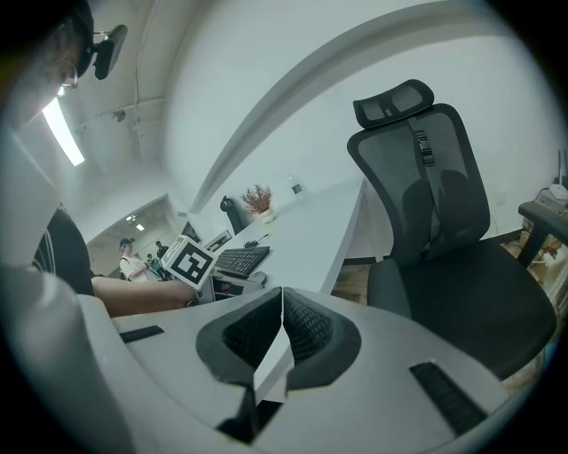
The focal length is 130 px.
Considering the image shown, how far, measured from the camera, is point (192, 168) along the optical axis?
1.545m

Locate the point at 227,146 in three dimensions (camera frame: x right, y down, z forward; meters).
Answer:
(-0.509, -0.712, 1.045)

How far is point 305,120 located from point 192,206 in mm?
2500

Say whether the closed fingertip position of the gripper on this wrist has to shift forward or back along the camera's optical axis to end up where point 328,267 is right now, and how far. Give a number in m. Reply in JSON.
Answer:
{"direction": "forward", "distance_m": 0.136}

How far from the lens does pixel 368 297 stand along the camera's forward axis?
25.5 centimetres

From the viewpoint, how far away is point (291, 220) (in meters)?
0.661

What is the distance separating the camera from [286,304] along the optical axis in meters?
0.096

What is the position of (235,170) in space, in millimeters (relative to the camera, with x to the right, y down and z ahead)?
(-524, -597, 1331)

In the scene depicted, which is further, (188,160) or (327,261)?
(188,160)

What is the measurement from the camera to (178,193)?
244.7 centimetres

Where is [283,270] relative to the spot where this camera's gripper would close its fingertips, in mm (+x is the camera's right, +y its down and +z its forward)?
(4, 53, 208)

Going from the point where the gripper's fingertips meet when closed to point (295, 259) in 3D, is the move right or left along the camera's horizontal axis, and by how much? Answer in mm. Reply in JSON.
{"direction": "right", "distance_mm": 35}

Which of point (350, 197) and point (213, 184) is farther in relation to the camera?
point (213, 184)

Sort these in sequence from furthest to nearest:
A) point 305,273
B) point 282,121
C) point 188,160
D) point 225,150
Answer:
point 188,160
point 225,150
point 282,121
point 305,273

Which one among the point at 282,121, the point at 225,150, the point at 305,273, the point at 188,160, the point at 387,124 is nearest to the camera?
the point at 305,273

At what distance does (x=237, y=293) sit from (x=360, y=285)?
1.035 metres

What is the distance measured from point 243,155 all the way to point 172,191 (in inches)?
99.92

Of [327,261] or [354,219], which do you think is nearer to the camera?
[327,261]

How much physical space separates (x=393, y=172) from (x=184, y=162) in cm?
237.5

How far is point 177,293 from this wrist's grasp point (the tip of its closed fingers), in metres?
0.195

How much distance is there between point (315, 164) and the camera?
0.866m

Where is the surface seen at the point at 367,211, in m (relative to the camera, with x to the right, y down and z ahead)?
(0.554, -0.099, 0.808)

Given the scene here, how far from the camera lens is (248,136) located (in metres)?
1.019

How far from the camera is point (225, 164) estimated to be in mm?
1357

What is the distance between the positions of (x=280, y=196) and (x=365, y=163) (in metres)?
0.815

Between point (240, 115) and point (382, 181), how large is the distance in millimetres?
993

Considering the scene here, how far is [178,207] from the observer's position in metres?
2.555
